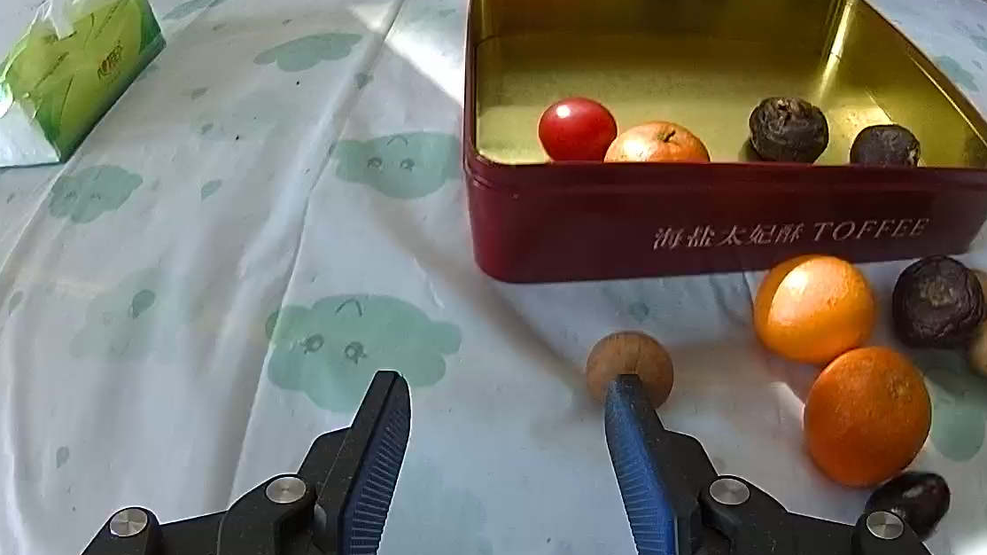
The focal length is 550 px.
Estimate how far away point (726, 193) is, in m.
0.159
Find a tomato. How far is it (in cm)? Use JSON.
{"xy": [578, 129], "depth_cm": 20.7}
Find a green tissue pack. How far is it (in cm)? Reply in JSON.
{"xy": [90, 42], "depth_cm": 26.3}
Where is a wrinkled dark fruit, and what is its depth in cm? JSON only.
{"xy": [789, 129], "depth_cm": 21.3}
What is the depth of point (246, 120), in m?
0.263
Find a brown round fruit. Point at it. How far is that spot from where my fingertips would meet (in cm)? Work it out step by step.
Where the fingertips would meet: at (504, 386), depth ~ 13.1 cm
Brown round fruit: at (626, 354), depth ~ 14.6 cm
Forward = object depth - fingertip depth = 14.6 - 13.1 = 1.5 cm
Right of the fingertips ~ 3.4 cm
Down from the fingertips ~ -0.4 cm
Straight-line distance = sqrt(forward**2 + right**2 + down**2) = sqrt(1.5**2 + 3.4**2 + (-0.4)**2) = 3.7 cm
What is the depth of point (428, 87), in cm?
27.3
